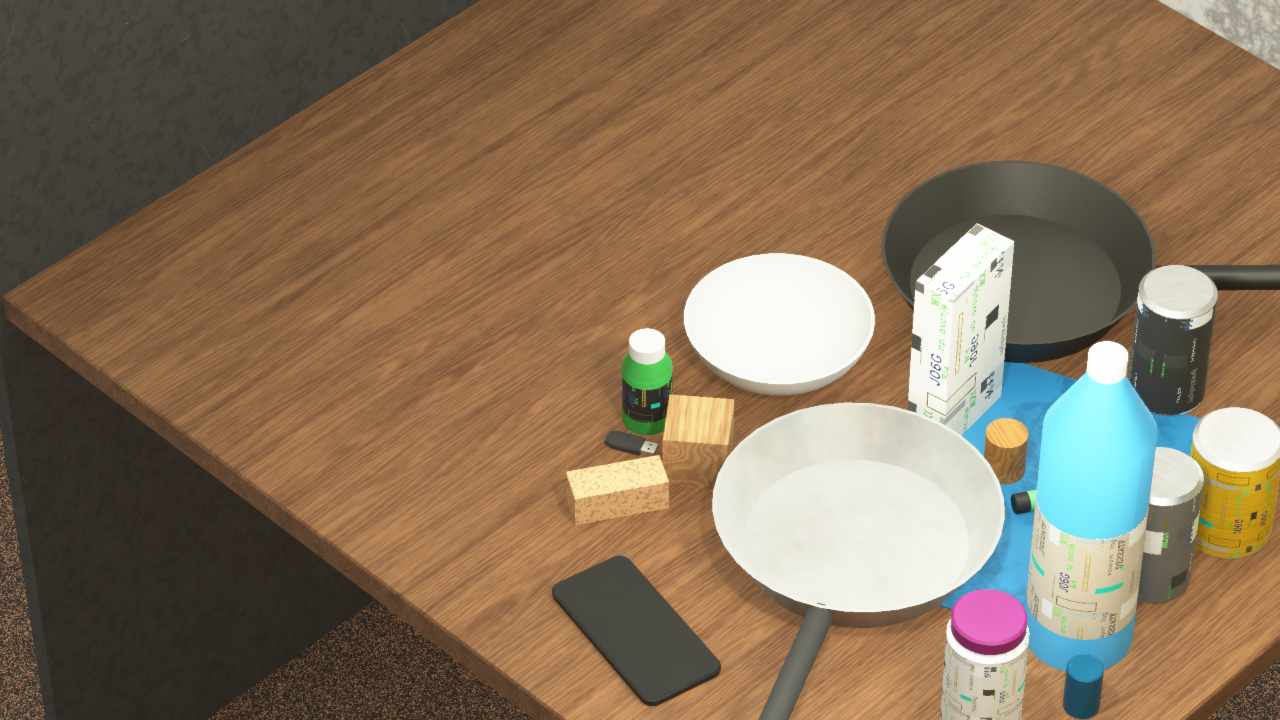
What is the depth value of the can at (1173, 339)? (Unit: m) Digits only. 3.40
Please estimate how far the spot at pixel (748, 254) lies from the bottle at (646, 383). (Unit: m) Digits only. 0.25
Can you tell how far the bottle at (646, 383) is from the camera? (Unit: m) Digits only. 3.41
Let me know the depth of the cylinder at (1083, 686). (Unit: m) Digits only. 3.20
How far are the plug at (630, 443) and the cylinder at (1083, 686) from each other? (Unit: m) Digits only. 0.47
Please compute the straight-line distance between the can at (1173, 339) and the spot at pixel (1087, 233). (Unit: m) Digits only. 0.25
